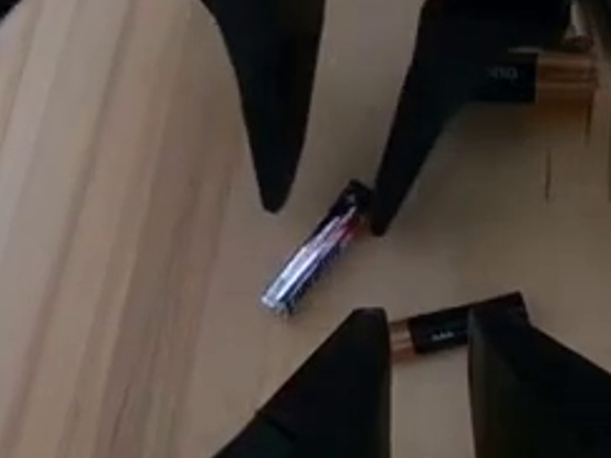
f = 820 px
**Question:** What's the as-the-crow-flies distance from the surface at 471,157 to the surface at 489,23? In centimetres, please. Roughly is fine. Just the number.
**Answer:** 7

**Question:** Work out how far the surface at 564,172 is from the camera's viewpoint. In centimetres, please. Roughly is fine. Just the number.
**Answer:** 22

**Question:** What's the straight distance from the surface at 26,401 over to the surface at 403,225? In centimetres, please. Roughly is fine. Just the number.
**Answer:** 12

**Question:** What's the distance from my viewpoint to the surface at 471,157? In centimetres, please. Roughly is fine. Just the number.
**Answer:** 23

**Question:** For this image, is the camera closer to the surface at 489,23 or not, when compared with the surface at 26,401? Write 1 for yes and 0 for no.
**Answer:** 1

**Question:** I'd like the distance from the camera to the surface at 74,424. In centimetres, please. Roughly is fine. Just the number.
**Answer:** 23

